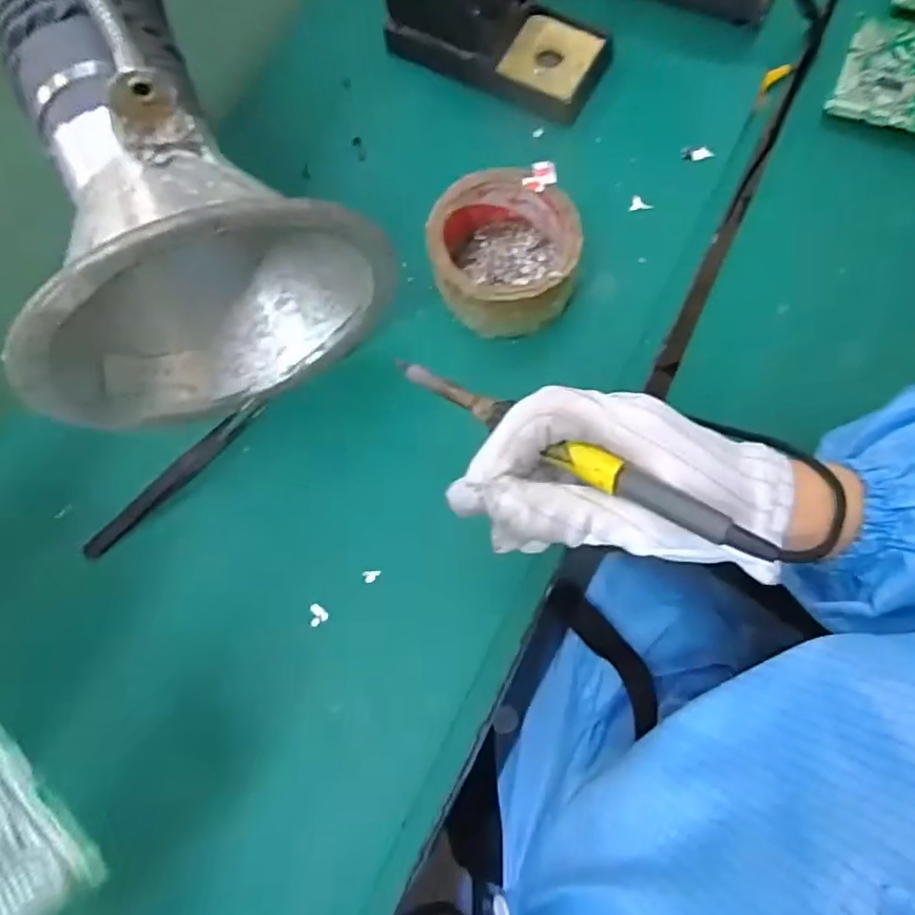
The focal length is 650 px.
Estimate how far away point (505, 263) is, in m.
0.37
